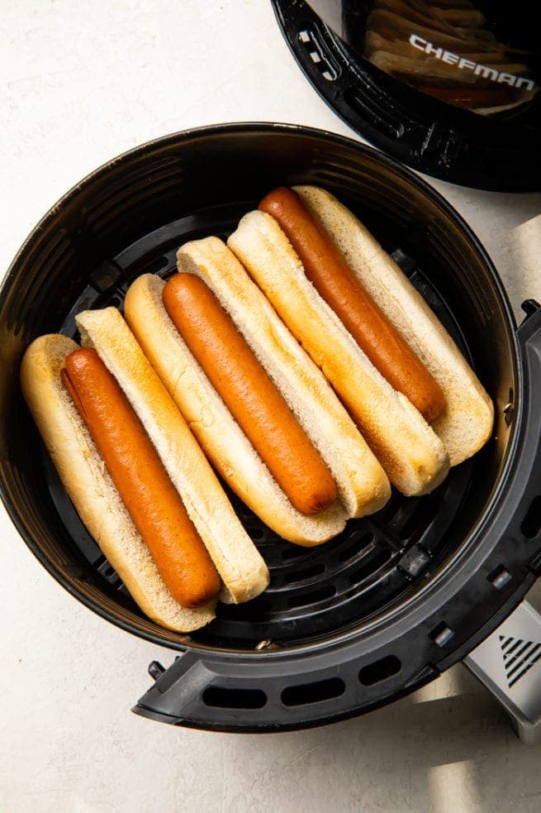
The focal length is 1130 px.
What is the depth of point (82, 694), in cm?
58.1
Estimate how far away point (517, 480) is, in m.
0.48
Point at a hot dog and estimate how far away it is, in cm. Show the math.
Pixel: (132, 464)
Edges: (55, 335), (211, 618)
Apparent size = √((211 − 55)² + (618 − 335)²) = 323 px
Physical size ≈ 15.1 cm
Depth = focal length × physical size ÷ apparent size = 1130 × 15.1 ÷ 323 = 52.8 cm
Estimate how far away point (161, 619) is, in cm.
52.4
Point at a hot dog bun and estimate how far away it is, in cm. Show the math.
Pixel: (283, 374)
Edges: (149, 274), (343, 525)
Apparent size = √((343 − 149)² + (525 − 274)²) = 317 px
Physical size ≈ 14.9 cm
Depth = focal length × physical size ÷ apparent size = 1130 × 14.9 ÷ 317 = 53.1 cm
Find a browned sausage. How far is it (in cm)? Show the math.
Pixel: (140, 480)
Edges: (76, 351), (205, 601)
Apparent size = √((205 − 76)² + (601 − 351)²) = 281 px
Physical size ≈ 12.9 cm
Depth = focal length × physical size ÷ apparent size = 1130 × 12.9 ÷ 281 = 51.9 cm
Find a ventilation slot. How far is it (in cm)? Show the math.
Pixel: (234, 698)
Edges: (203, 696), (266, 700)
Apparent size = √((266 − 203)² + (700 − 696)²) = 63 px
Physical size ≈ 2.7 cm
Depth = focal length × physical size ÷ apparent size = 1130 × 2.7 ÷ 63 = 48.4 cm
